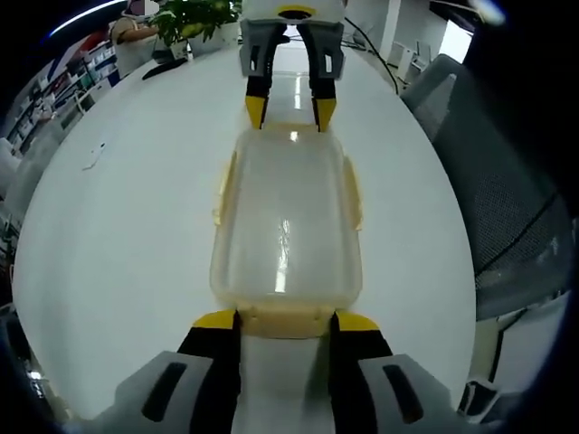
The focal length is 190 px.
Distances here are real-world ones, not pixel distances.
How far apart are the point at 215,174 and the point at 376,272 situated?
0.171 m

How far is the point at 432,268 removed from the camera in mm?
139

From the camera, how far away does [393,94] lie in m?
0.295

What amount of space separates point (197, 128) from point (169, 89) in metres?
0.242

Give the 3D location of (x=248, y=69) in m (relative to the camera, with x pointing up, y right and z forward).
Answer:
(0.145, -0.036, 0.134)

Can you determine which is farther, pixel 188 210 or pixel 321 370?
pixel 188 210

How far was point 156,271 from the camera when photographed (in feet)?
0.434

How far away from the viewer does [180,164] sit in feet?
0.599

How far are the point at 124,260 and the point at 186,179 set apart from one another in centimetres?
10.6

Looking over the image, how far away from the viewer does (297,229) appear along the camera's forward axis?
14.2cm

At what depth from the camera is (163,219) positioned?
0.503 feet

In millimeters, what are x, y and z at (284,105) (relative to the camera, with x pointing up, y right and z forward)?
(167, -3, 234)

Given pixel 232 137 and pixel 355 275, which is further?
pixel 232 137

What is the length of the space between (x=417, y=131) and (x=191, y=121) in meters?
0.351

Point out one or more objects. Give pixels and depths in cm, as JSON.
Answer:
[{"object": "pale yellow end latch", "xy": [285, 322], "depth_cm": 10.7}, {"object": "glossy white counter", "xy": [127, 235], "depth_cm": 14.4}]

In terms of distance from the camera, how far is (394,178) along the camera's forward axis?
0.182 metres

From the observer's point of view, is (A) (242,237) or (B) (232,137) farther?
(B) (232,137)

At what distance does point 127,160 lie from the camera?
19.1 cm
